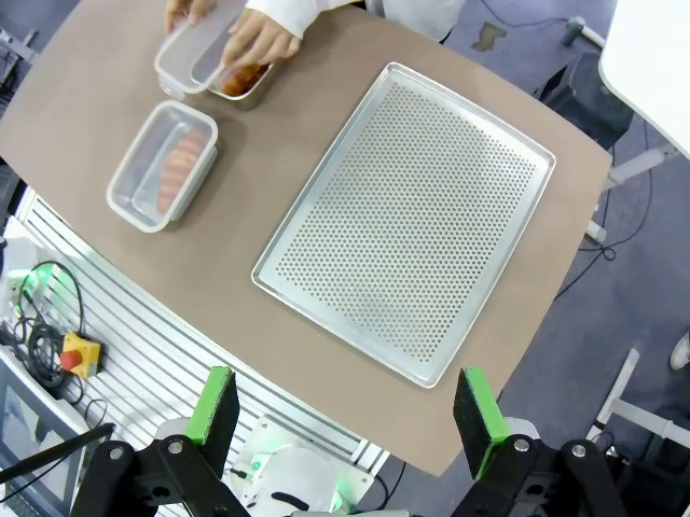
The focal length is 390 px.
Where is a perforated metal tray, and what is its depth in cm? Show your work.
Location: (391, 248)
Edges: (318, 165), (498, 276)
Span in the image = √((498 − 318)² + (276 − 165)²) = 211 px
Physical span ≈ 30.8 cm
Distance from the camera = focal length × physical span ÷ span in the image = 390 × 30.8 ÷ 211 = 56.9 cm
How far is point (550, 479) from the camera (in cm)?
8.3
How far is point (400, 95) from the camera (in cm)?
56.6
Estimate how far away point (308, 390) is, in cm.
54.5
